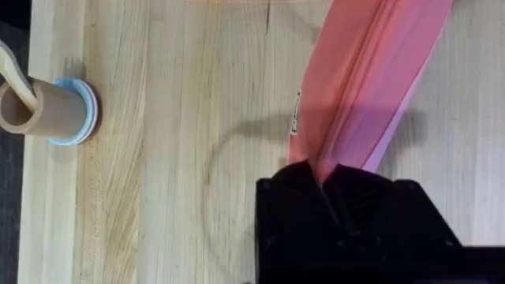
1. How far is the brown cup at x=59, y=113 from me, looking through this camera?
~298 mm
